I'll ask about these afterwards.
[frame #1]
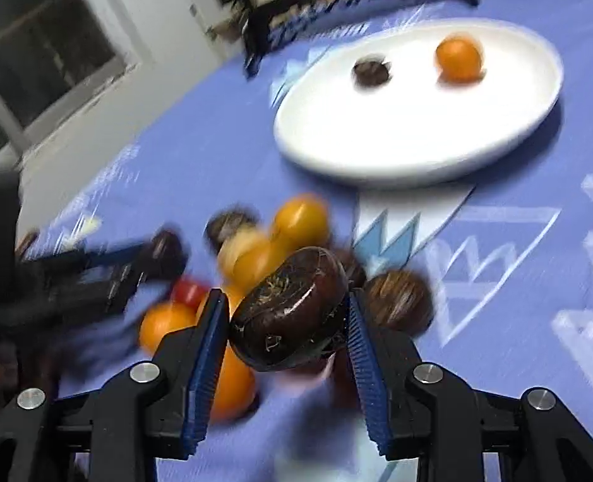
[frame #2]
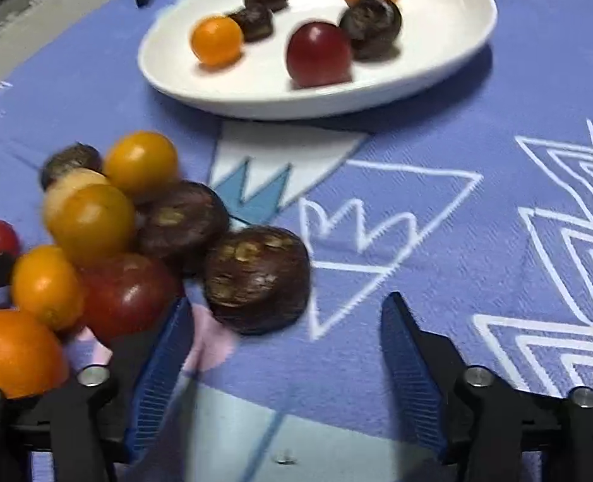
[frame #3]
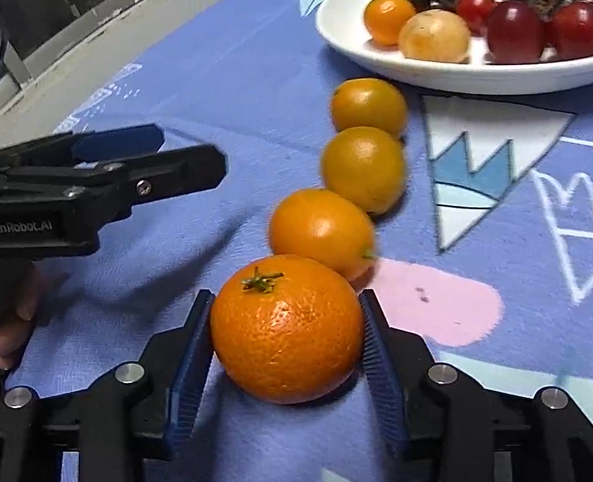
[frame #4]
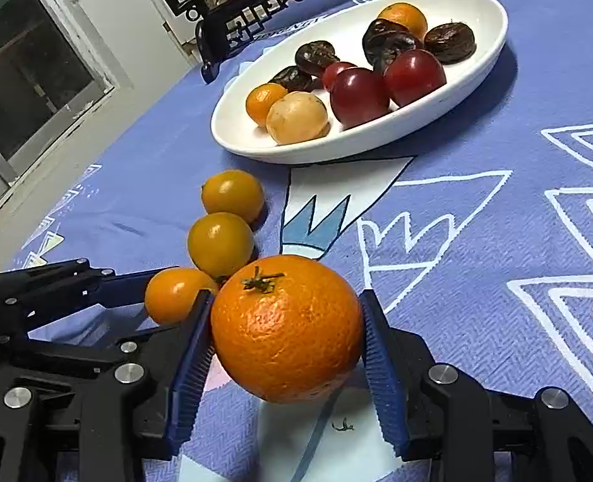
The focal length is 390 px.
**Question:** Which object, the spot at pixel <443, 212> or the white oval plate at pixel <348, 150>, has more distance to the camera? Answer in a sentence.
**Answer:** Ranking the spot at pixel <443, 212> and the white oval plate at pixel <348, 150> by depth, the farther comes out as the white oval plate at pixel <348, 150>.

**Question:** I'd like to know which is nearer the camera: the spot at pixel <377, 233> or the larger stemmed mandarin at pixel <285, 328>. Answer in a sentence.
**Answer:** For the spot at pixel <377, 233> versus the larger stemmed mandarin at pixel <285, 328>, closer to the camera is the larger stemmed mandarin at pixel <285, 328>.

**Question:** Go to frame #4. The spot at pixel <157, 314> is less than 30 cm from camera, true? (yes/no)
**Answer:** Yes.

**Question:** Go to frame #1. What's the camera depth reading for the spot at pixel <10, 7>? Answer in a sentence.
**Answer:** The camera depth at the spot at pixel <10, 7> is 92.0 cm.

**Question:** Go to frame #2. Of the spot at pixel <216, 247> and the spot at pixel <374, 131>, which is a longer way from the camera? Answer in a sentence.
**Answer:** For the spot at pixel <216, 247> versus the spot at pixel <374, 131>, the deeper object is the spot at pixel <374, 131>.

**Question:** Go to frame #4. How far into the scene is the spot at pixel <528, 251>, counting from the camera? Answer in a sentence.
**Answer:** The camera sees the spot at pixel <528, 251> at a depth of 13.8 cm.

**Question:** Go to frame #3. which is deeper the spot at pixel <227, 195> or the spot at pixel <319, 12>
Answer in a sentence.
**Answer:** Of the spot at pixel <227, 195> and the spot at pixel <319, 12>, the camera is farther from the spot at pixel <319, 12>.

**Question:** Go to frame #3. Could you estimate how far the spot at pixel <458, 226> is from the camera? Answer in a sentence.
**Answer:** The distance between the lens and the spot at pixel <458, 226> is 14.5 cm.

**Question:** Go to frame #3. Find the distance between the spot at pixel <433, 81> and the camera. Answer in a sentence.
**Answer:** From the lens, the spot at pixel <433, 81> is about 17.5 cm away.

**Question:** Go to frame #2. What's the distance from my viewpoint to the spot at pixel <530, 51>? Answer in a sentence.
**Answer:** The spot at pixel <530, 51> appears at a camera distance of 21.4 cm.

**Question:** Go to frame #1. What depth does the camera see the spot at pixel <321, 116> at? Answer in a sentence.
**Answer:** Along the camera's viewing axis, the spot at pixel <321, 116> is 36.3 cm out.

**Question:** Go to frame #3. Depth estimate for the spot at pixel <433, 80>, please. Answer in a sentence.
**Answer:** The estimated depth of the spot at pixel <433, 80> from the camera is 17.3 cm.

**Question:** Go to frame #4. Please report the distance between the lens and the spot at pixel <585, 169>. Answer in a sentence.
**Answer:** The spot at pixel <585, 169> appears at a camera distance of 14.4 cm.

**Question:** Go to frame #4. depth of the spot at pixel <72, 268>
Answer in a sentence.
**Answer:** The camera is separated from the spot at pixel <72, 268> by 21.0 cm.

